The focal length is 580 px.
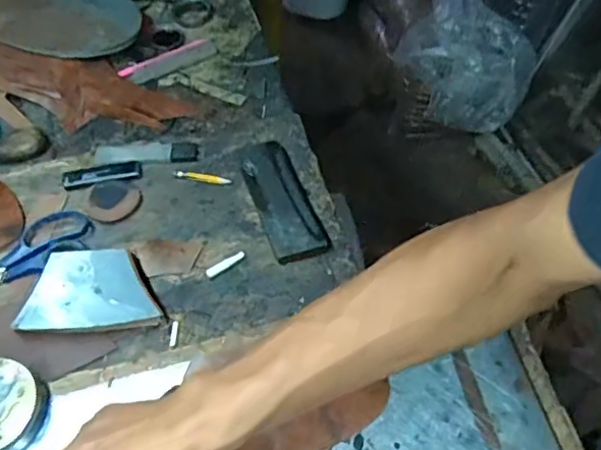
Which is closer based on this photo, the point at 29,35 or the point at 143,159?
the point at 143,159

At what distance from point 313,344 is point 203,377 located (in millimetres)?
74

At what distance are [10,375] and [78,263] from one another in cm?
11.6

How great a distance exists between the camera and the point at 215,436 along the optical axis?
1.161ft

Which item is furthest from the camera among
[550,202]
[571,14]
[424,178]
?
[424,178]

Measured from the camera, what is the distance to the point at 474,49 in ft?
5.09

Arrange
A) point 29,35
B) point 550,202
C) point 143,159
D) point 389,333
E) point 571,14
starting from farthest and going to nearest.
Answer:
1. point 571,14
2. point 29,35
3. point 143,159
4. point 389,333
5. point 550,202

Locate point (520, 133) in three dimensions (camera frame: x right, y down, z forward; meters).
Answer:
(0.648, -0.269, 1.719)

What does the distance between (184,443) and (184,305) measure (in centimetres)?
20.7

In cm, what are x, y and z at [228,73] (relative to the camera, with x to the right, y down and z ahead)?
(-9.2, -19.4, 74.7)

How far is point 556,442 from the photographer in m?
0.45

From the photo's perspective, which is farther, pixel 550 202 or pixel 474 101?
pixel 474 101

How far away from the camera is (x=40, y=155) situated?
0.67 metres

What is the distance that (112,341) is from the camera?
0.53m

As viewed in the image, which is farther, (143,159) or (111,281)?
(143,159)

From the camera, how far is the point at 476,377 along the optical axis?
47.3cm

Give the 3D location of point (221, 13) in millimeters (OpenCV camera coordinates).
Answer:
(-110, -295, 813)

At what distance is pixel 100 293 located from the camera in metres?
0.53

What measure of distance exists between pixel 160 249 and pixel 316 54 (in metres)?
1.24

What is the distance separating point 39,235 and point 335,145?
125.7 centimetres

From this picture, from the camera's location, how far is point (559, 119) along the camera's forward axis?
168.1 centimetres

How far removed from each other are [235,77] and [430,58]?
993 millimetres

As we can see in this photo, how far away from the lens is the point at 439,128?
1672mm
